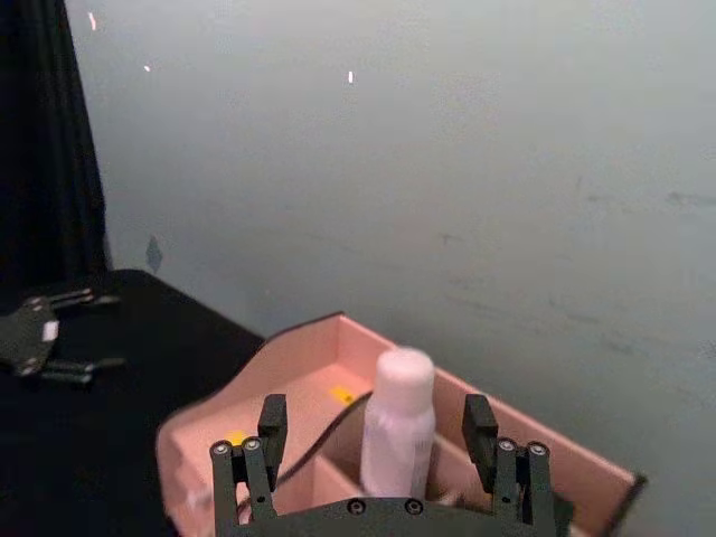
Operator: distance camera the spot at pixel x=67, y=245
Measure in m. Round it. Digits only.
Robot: 0.92
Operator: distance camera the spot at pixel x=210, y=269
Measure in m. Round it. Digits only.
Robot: 0.72
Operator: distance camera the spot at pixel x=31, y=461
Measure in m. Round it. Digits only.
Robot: 0.41
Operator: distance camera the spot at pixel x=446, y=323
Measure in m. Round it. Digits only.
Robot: 0.44
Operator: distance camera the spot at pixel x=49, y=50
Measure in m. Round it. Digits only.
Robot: 0.83
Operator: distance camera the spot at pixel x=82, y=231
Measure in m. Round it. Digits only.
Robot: 0.93
